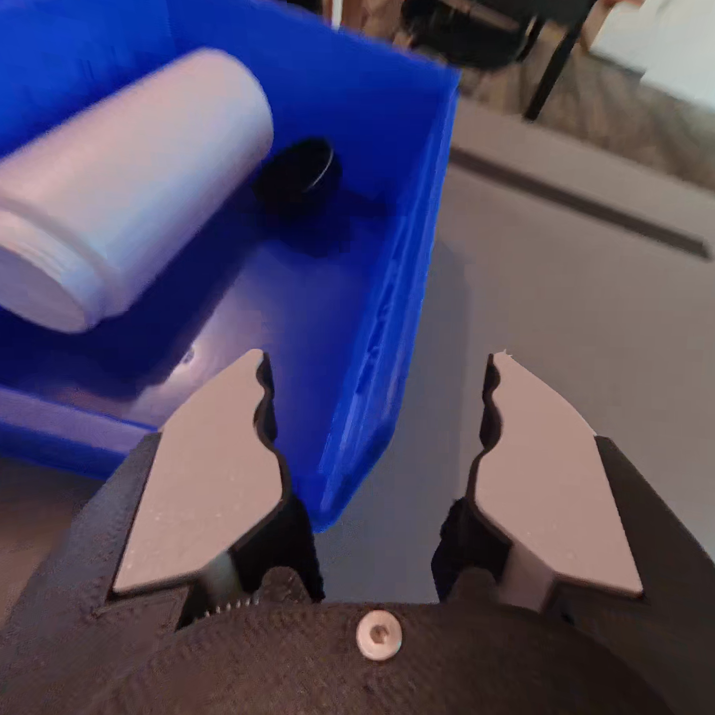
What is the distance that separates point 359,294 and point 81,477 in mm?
186

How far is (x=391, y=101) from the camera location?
11.19 inches

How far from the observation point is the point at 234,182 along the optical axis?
257 millimetres

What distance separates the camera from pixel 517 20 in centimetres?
153.5

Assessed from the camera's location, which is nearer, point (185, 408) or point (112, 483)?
point (112, 483)

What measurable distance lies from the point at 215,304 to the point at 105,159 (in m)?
0.085

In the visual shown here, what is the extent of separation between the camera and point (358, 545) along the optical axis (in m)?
0.175

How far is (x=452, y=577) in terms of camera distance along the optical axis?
0.567 ft

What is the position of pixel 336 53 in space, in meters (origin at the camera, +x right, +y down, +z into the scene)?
(-0.013, -0.207, 0.271)

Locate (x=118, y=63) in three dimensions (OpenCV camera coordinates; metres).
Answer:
(-0.144, -0.178, 0.249)

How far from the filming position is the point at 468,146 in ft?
1.437

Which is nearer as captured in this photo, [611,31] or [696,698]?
[696,698]

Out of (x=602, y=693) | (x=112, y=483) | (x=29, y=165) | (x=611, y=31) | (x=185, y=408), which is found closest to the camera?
(x=602, y=693)

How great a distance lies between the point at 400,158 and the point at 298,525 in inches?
11.83

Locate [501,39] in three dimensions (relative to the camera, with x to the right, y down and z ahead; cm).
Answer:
(58.1, -125.6, 153.4)

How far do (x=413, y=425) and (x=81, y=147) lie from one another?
20.9 cm

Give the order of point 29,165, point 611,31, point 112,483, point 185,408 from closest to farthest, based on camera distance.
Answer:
point 112,483, point 185,408, point 29,165, point 611,31

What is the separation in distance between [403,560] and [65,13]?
325 mm

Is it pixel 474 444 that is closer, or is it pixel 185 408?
pixel 185 408

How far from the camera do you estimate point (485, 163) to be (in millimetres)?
423

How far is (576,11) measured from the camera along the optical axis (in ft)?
3.987

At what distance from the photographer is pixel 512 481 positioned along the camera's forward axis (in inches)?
2.92

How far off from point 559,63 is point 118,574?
208.5 centimetres
